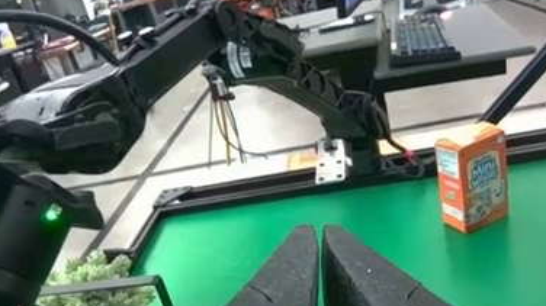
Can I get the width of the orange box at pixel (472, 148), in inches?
Approx. 3.3 in.
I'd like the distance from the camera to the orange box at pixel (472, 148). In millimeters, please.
Approx. 558 mm.
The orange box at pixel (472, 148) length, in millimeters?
Approx. 133 mm.
